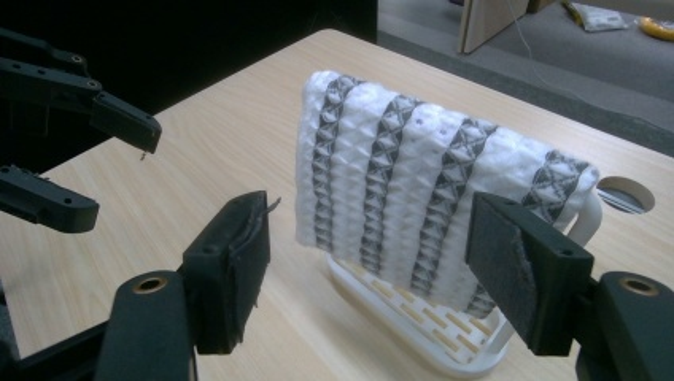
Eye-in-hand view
Input: What is the distance between the camera and the point at (x=310, y=207) in metres? Number only.
Output: 0.227
Input: Which is closest to the camera between the point at (x=115, y=61) and the point at (x=196, y=264)?
Output: point at (x=196, y=264)
Input: how much farther is the point at (x=628, y=156) compared to the point at (x=534, y=337)
In metres, please. Number only.
Output: 0.306
Input: Along the viewing direction, how far away is the point at (x=375, y=354) in metres? Number only.
Output: 0.273
Input: How far is the point at (x=375, y=354) to the point at (x=115, y=61) in metres? Number only.
Output: 1.129
Input: How far is the point at (x=552, y=284) from where the picture was taken in metres? Number only.
Output: 0.067
Input: How far are the point at (x=552, y=284) and the point at (x=310, y=207) from each other in metres? Number only.
Output: 0.171
Input: I need the actual distance from the point at (x=196, y=264) to the point at (x=628, y=156), not the on-screen one. In metres, please. Number only.
Output: 0.470
